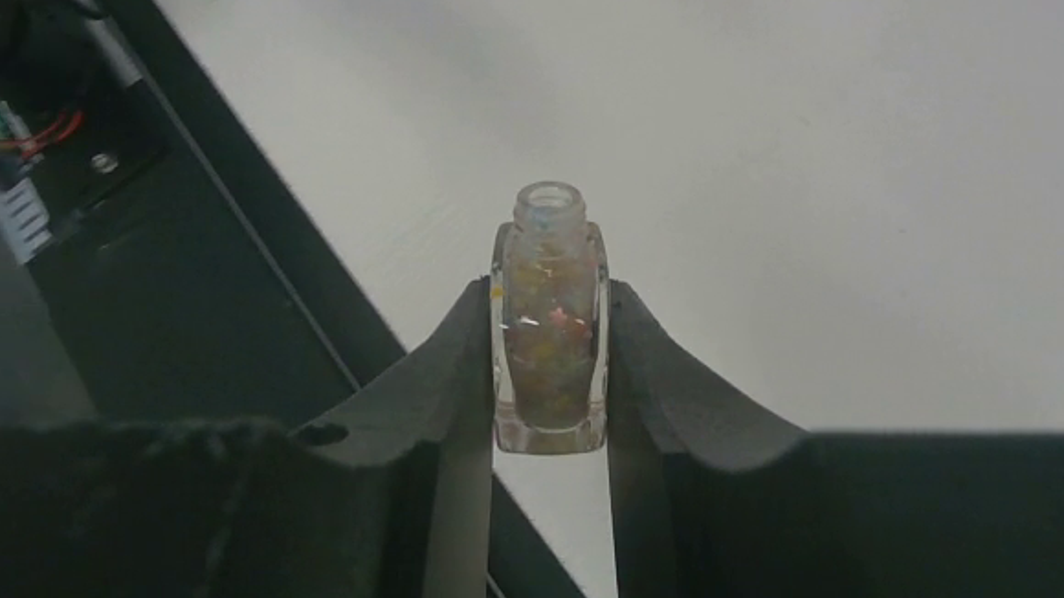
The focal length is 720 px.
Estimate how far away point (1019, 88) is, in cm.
42.0
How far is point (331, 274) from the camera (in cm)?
43.3
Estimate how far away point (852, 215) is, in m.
0.408
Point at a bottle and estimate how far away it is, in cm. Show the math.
Pixel: (551, 281)
Endpoints: (549, 182), (549, 454)
Apparent span = 454 - 182 = 272 px
Actual span ≈ 4.8 cm
Depth = focal length · actual span / apparent span = 720 · 4.8 / 272 = 12.7 cm
